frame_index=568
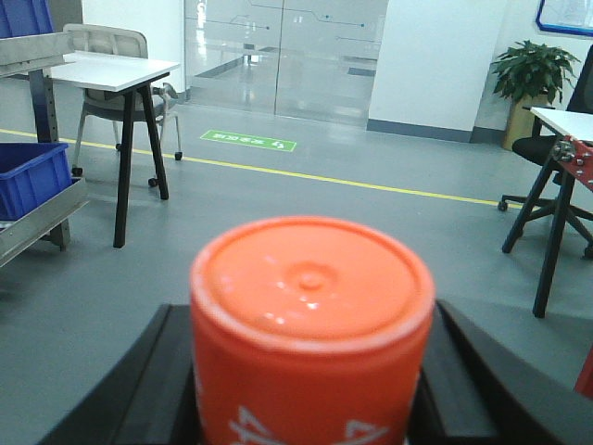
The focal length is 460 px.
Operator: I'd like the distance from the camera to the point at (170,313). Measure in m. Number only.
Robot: 0.11
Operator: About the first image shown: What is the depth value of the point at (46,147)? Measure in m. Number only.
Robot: 1.68
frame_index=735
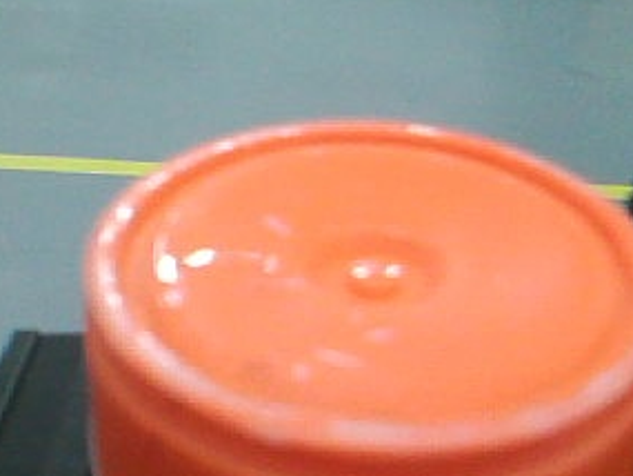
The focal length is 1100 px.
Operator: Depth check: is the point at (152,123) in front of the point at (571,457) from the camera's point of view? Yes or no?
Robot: no
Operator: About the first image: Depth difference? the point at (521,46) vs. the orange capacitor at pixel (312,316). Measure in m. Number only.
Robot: 3.93
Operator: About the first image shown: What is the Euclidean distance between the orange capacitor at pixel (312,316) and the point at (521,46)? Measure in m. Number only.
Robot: 4.60
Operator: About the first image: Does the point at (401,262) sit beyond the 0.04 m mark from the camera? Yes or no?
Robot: yes
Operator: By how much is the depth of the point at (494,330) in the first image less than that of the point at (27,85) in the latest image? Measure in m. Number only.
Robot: 0.62
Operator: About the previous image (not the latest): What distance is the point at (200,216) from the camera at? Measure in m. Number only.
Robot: 2.47
